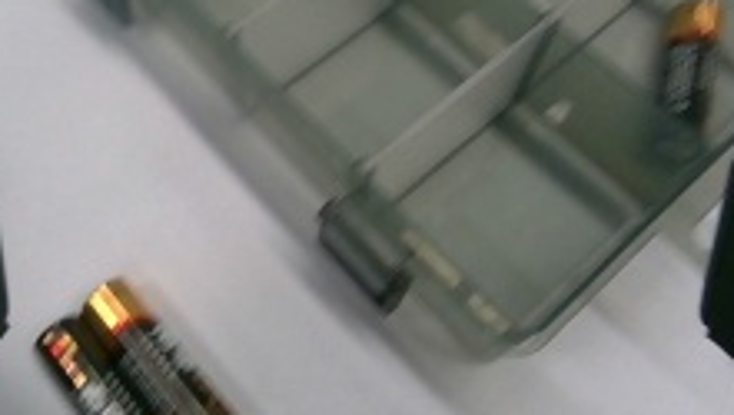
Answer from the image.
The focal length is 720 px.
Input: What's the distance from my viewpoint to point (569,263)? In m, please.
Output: 0.202 m
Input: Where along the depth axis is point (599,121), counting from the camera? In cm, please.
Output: 19.2 cm
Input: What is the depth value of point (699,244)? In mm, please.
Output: 207 mm
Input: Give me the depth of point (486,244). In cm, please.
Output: 20.2 cm
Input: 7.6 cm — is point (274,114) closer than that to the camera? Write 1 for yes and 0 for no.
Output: 0
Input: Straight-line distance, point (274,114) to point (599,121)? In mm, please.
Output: 84 mm
